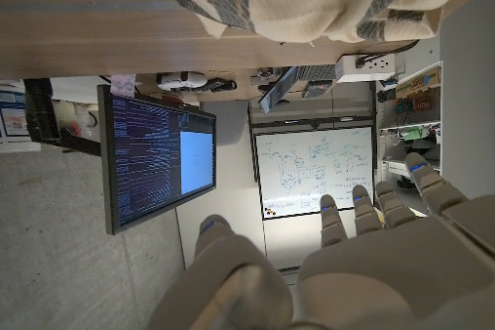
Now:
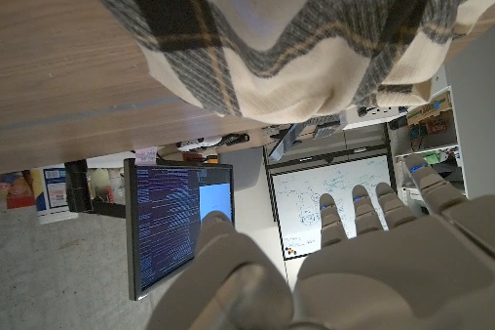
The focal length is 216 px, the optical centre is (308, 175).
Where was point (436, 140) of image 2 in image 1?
[420, 116]
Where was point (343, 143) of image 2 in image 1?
[330, 110]
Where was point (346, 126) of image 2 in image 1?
[341, 78]
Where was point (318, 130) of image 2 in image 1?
[308, 87]
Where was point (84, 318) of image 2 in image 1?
[52, 258]
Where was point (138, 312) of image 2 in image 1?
[111, 258]
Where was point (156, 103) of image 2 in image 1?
[143, 7]
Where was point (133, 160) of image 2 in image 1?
[108, 87]
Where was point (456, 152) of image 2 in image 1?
[437, 130]
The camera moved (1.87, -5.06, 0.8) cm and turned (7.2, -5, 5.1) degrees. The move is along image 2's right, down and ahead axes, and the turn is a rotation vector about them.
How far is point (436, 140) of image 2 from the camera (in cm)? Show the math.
Match in image 1: (420, 116)
Lens distortion: small
Corrected for the turn = (420, 116) rotated by (-7.2, 5, -5.1) degrees = (437, 132)
Shift in y = 132 - 140 = -8 px, too small to triangulate
Depth by eye: about 197.1 cm
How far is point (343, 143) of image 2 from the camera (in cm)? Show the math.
Match in image 1: (330, 110)
Lens distortion: small, but non-square pixels can throw off triangulation
Depth by eye: about 213.9 cm
